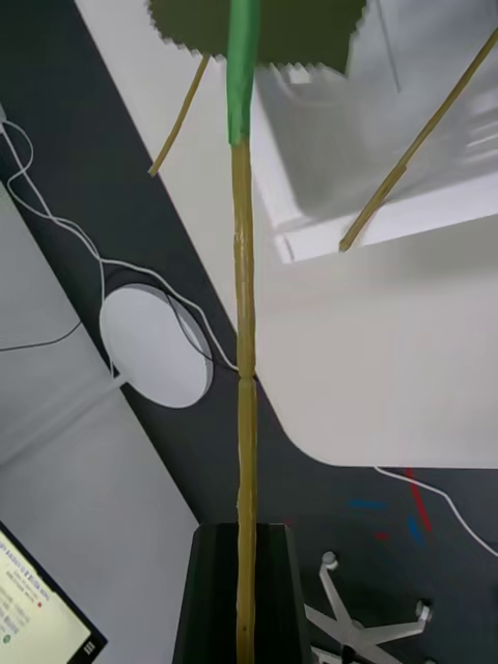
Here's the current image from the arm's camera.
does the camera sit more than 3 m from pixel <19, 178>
No
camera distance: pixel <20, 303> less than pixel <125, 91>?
No
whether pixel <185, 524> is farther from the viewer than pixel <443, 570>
Yes
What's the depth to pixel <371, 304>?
0.31 m
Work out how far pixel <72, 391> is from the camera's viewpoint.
1.70 m
